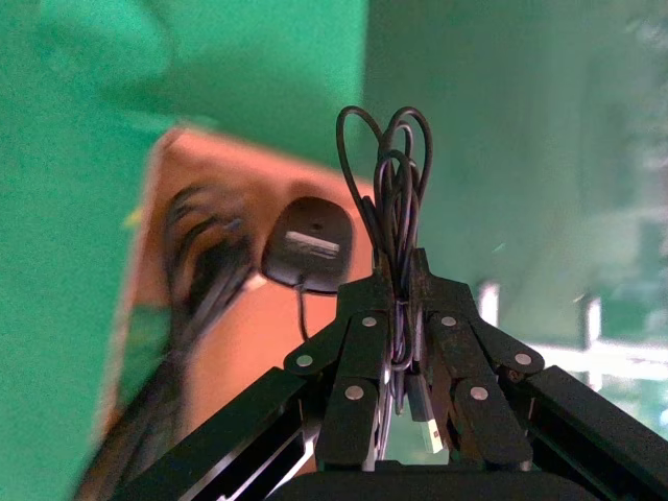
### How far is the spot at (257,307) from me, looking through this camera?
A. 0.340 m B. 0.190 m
A

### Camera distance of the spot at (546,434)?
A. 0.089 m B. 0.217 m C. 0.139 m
A

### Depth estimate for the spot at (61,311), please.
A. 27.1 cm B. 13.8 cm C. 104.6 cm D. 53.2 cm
A

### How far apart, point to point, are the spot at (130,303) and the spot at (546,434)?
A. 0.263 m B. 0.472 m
A

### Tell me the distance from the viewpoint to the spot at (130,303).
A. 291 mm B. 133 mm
A

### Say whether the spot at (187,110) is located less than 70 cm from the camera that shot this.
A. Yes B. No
A

